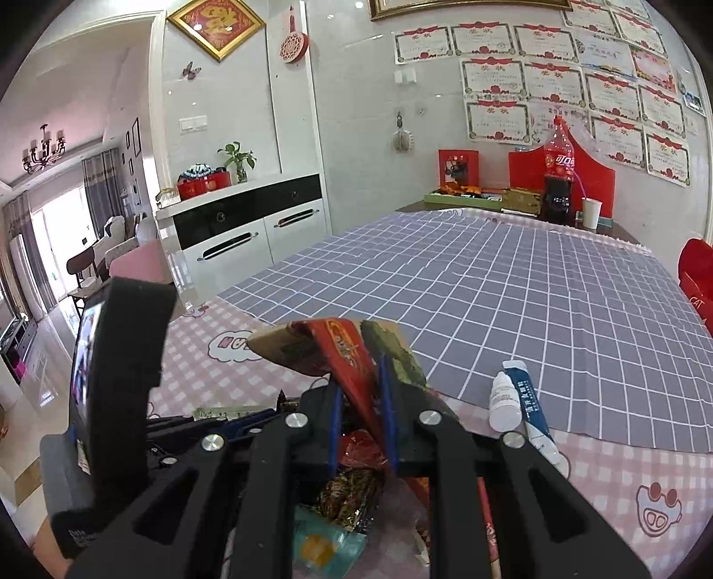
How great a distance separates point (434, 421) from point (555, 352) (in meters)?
0.239

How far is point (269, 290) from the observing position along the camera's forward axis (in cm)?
42.1

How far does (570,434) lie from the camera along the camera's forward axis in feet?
0.479

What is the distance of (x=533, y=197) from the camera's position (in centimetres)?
70.4

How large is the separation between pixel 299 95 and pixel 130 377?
1.727 metres

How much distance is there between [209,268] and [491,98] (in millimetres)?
1405

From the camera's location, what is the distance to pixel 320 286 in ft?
1.365

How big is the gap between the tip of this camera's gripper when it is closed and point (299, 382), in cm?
13.4

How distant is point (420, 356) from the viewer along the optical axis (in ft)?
0.844

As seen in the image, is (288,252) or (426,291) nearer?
(426,291)

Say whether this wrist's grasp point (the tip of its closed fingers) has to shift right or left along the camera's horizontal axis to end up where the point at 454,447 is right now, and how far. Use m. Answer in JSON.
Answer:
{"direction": "right", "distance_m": 0.024}

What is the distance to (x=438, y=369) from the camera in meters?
0.239

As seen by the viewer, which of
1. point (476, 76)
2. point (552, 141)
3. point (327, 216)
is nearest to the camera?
point (552, 141)

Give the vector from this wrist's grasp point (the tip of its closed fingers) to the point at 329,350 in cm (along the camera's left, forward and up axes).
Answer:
(1.2, -2.8, 1.7)

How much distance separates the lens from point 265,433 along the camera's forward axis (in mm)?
67

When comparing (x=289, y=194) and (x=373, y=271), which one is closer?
(x=373, y=271)

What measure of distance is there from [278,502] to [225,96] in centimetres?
177.3

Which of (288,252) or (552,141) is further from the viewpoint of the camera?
(288,252)

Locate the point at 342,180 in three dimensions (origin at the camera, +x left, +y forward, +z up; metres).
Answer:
(0.089, 1.441, 0.659)

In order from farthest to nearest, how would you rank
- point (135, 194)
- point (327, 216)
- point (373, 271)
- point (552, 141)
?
1. point (135, 194)
2. point (327, 216)
3. point (552, 141)
4. point (373, 271)

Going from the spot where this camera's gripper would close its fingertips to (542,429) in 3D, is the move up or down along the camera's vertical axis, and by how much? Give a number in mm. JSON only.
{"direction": "down", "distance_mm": 61}

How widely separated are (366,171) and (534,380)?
1.357m

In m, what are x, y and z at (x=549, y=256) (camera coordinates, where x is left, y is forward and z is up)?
(-0.370, 0.437, 0.082)

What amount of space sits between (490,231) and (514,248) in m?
0.119

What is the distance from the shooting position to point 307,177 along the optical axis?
140.4cm

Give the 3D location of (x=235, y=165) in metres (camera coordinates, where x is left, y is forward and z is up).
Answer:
(0.673, 1.262, 0.723)

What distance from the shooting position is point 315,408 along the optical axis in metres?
0.084
